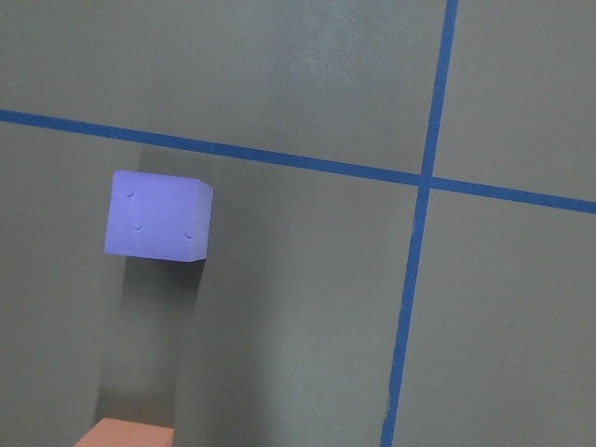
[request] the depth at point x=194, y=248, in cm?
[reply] Roughly 31.8 cm.
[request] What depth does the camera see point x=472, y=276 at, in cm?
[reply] Roughly 37.0 cm.
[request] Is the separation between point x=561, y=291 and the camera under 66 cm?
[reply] Yes.
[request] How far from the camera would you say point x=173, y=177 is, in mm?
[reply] Roughly 310 mm.
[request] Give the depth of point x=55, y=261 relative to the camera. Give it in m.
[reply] Roughly 0.367 m.
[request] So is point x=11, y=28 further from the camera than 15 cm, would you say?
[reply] Yes.
